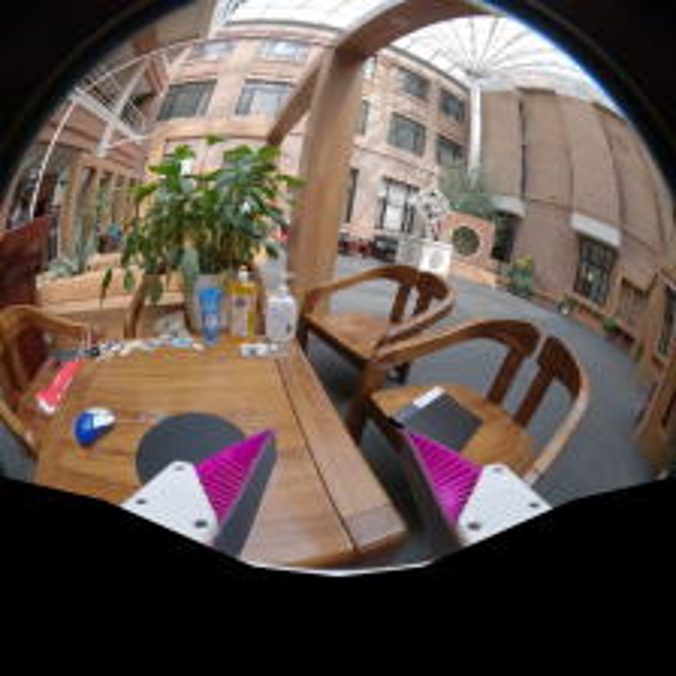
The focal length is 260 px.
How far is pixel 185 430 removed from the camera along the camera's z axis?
389 mm

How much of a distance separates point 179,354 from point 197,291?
505 millimetres

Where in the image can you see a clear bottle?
(279,309)

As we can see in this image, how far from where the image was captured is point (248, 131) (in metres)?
3.416

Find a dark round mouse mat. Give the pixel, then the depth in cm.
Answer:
(182, 448), 35.2 cm

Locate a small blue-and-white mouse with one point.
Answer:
(95,427)

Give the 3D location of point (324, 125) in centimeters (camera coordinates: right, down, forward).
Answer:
(-9.6, -146.1, 137.5)

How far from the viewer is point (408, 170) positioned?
629.8 cm

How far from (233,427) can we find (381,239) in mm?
6848

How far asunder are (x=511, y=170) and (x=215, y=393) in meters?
9.001

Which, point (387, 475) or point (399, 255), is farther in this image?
point (399, 255)

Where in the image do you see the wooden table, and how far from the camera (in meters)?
(212,387), 0.520 meters

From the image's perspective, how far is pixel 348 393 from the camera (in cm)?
158.3

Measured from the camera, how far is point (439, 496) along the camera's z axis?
84 millimetres

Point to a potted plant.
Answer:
(206, 206)

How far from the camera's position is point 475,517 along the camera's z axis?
2.53 inches

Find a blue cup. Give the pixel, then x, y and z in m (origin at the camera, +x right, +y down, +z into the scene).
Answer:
(212, 306), at (-0.342, -0.084, 0.661)

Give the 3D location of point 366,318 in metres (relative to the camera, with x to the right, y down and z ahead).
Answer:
(0.168, -0.111, 1.562)

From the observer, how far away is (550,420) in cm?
135.4

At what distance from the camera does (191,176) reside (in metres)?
0.802

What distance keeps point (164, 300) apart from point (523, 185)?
8.796 meters

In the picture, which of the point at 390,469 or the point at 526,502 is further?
the point at 390,469

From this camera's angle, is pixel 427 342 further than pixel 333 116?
No
